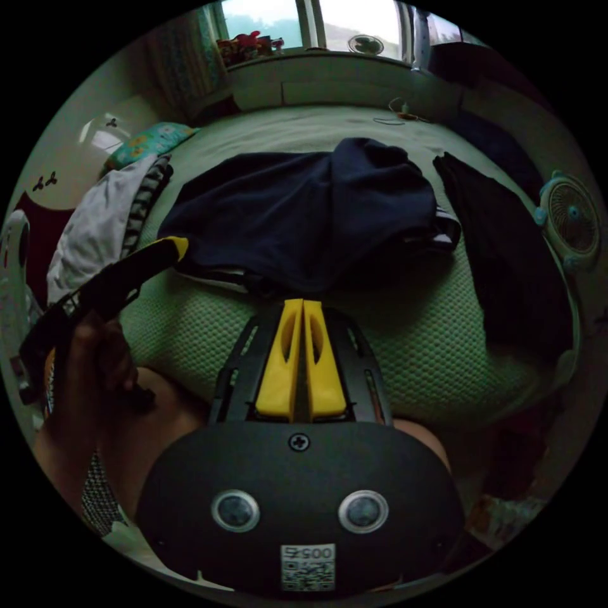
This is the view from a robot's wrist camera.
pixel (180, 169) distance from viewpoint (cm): 39.6
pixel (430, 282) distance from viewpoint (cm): 17.6
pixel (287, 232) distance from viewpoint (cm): 21.5
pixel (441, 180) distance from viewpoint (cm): 24.4
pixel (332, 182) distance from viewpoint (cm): 19.6
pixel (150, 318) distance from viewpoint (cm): 20.4
